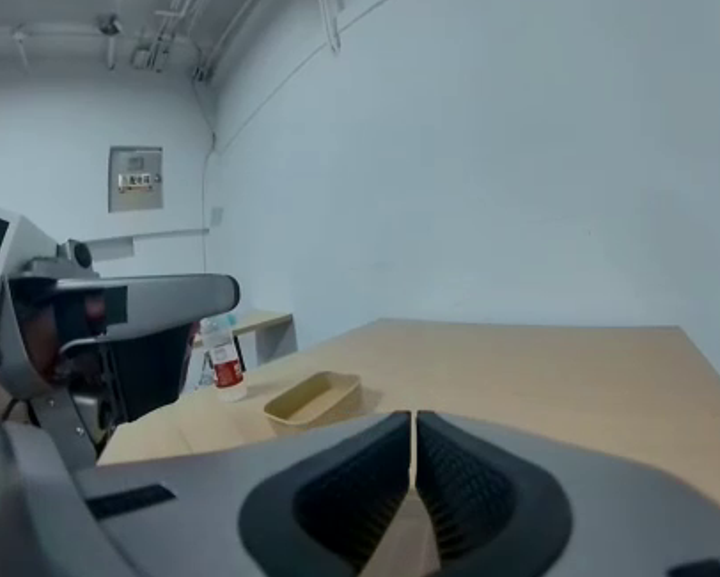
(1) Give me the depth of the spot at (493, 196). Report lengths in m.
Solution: 0.724 metres
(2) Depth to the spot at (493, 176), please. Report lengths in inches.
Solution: 28.0 inches
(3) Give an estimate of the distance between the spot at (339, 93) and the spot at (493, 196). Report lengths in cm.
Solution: 90.9 centimetres
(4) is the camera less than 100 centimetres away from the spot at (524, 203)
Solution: Yep
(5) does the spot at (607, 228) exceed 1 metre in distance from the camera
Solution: Nope
